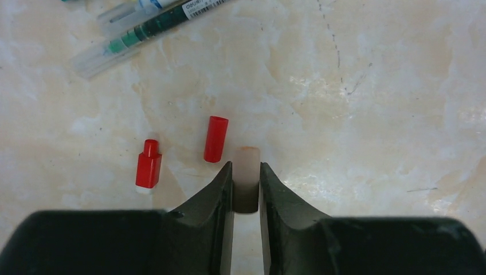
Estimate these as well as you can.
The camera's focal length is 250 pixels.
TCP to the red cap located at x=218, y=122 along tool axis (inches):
1.3
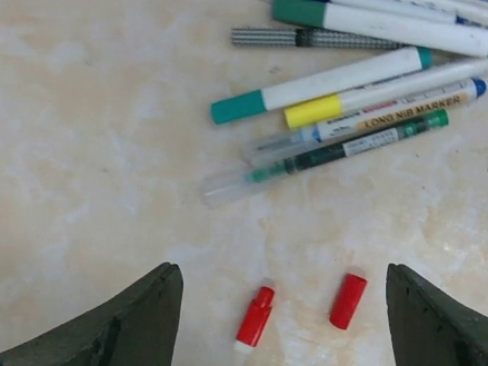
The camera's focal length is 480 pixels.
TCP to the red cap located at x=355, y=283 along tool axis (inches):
2.6
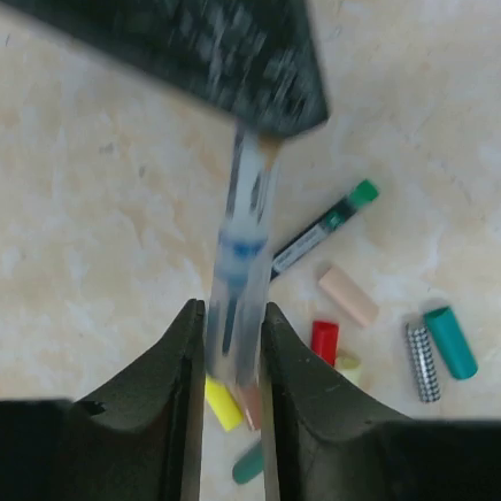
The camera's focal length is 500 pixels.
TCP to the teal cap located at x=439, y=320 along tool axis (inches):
1.3
